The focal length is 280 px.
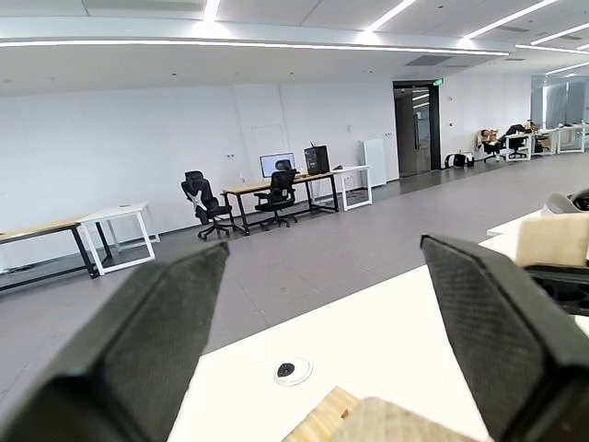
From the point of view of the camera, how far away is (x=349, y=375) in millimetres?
388

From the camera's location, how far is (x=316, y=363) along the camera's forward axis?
415mm

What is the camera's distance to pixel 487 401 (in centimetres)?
6.5

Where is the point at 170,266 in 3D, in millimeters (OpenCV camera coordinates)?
(-33, 8, 68)

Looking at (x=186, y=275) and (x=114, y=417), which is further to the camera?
(x=186, y=275)

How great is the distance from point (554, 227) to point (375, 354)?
12.06 inches

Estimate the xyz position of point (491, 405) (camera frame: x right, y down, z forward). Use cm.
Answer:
(4.2, 3.9, 6.3)

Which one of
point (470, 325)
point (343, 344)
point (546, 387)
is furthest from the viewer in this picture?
point (343, 344)

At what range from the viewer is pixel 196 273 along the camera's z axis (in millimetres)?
78

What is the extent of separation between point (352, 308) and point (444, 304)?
459mm

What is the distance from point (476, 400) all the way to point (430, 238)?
0.046 m

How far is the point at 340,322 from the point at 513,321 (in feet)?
1.516

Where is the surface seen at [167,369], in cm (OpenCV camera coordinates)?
(-3.2, 3.1, 6.5)

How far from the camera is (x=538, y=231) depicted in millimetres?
189

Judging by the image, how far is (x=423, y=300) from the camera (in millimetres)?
535

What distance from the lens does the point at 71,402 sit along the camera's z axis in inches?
1.81

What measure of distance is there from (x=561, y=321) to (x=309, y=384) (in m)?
0.381

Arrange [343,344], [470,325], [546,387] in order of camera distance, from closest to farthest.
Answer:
[546,387] → [470,325] → [343,344]

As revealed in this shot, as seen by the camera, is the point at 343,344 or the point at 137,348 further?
the point at 343,344

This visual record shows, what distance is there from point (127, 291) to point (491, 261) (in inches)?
3.29

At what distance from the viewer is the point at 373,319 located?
19.56 inches

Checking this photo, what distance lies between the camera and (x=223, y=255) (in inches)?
3.73
